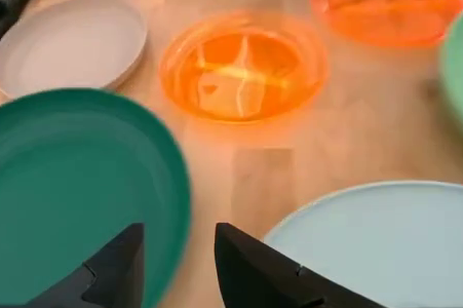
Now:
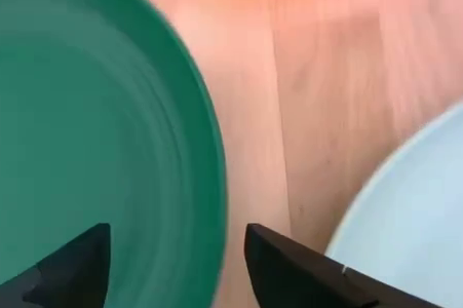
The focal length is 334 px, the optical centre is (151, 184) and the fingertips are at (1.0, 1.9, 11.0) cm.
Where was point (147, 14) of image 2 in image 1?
[161, 131]
